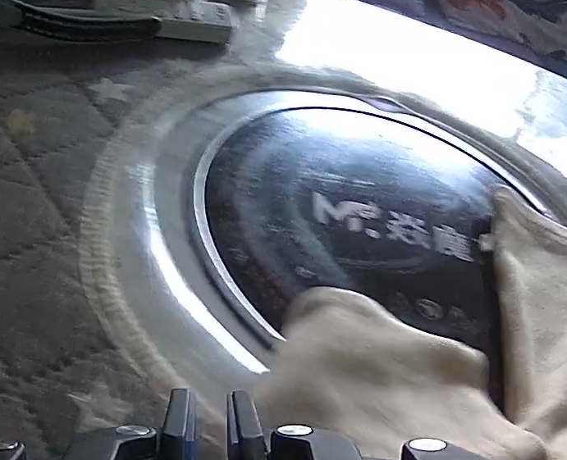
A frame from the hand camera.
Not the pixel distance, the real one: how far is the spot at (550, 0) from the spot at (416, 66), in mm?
1691
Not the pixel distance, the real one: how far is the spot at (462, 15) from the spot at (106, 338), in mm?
1836
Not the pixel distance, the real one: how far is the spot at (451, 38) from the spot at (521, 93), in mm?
98
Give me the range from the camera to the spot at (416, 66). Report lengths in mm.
481
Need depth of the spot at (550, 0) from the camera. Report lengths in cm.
182
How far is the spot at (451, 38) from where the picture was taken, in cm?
57
